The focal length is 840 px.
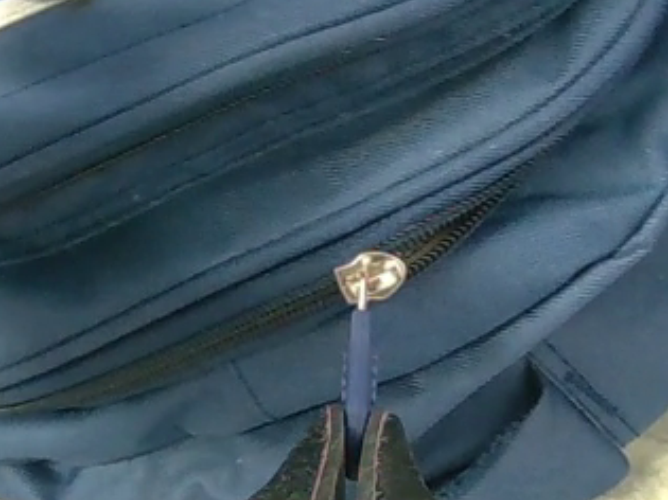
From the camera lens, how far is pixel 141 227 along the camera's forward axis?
194mm

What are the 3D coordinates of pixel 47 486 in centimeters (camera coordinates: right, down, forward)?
(-7.7, 6.3, 22.3)

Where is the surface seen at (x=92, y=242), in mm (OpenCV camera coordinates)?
(-56, -1, 199)

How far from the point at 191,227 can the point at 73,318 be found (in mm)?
36

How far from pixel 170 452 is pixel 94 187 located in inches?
2.67

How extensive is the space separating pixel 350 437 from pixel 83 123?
0.322ft

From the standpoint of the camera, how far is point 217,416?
197 mm

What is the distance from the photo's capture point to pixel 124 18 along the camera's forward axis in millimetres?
190

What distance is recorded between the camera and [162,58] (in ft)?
0.597

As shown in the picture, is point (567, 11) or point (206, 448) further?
point (206, 448)

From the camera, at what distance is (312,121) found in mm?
178

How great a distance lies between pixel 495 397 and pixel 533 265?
36 mm

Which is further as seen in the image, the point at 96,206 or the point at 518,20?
the point at 96,206

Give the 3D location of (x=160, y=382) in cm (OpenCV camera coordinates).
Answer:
(-4.1, 3.1, 19.7)

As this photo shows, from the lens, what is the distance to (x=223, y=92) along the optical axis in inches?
6.88

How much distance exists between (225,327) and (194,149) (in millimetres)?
39

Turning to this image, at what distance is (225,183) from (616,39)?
86mm

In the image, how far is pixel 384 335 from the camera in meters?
0.169

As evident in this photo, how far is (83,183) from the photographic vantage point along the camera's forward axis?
193 millimetres

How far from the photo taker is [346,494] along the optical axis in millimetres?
105

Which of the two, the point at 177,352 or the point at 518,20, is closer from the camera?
the point at 518,20
